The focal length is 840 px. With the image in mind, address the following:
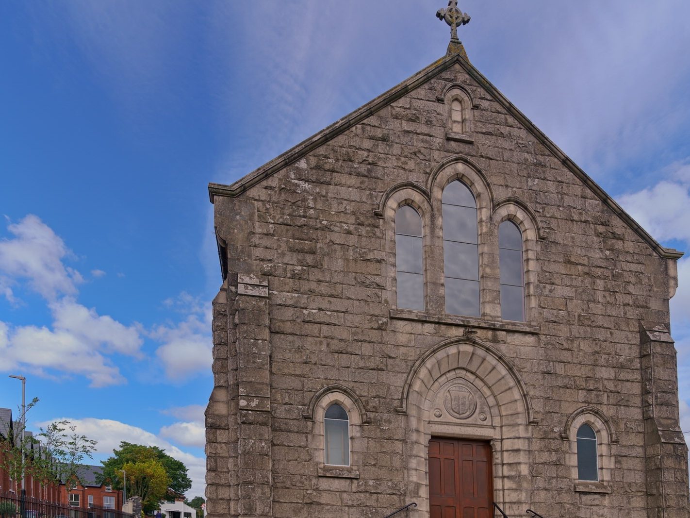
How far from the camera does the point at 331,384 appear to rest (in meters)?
15.1

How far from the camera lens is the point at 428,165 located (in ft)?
55.9

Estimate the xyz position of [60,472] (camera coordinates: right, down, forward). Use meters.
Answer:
(-11.90, 8.92, 35.25)

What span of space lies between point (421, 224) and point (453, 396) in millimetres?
3428

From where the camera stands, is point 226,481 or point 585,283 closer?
point 226,481

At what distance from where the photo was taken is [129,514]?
3177 cm

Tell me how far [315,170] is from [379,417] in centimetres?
482

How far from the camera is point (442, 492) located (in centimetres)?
1586

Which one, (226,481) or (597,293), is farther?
(597,293)

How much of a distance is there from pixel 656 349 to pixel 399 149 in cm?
671

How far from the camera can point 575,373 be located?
16.8 m

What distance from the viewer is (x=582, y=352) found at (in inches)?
669

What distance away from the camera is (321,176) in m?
16.2

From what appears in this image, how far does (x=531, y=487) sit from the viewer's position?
15.9 meters

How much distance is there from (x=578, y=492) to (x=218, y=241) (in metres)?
8.39

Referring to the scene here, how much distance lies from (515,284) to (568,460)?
3587 mm

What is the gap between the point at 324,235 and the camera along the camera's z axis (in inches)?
622

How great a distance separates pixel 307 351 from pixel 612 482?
665cm

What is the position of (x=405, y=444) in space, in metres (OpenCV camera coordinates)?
(1.11, 3.37, 15.29)

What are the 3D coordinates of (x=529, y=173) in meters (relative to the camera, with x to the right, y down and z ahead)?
(3.89, -1.81, 17.77)
